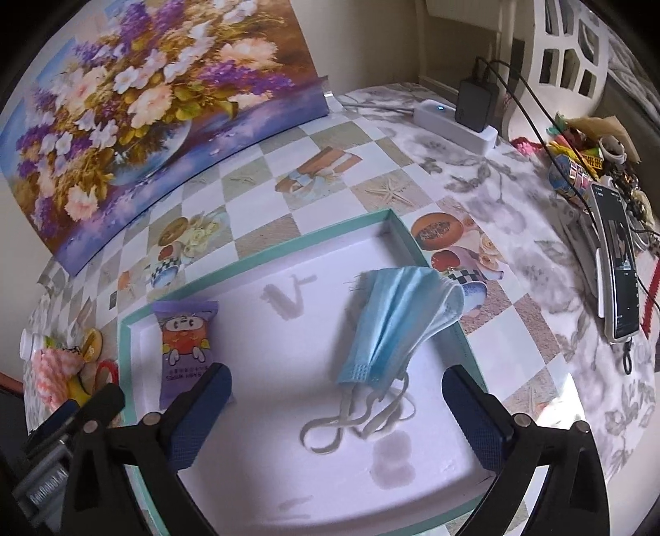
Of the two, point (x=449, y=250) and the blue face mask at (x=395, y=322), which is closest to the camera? The blue face mask at (x=395, y=322)
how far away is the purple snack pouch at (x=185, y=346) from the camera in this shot Around 16.5 centimeters
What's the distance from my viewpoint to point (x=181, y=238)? Around 26.6 centimeters
